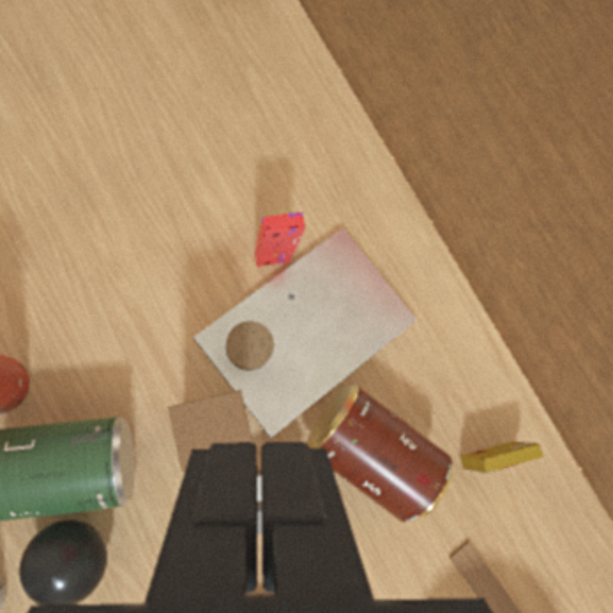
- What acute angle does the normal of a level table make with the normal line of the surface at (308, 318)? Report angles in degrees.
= 0
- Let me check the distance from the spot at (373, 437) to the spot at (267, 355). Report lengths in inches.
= 5
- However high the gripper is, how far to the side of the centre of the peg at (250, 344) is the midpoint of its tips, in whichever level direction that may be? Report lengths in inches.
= 3
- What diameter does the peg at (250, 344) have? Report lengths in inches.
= 2
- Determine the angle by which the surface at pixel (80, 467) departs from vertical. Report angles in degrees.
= 89
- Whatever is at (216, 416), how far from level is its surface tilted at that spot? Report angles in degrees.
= 0
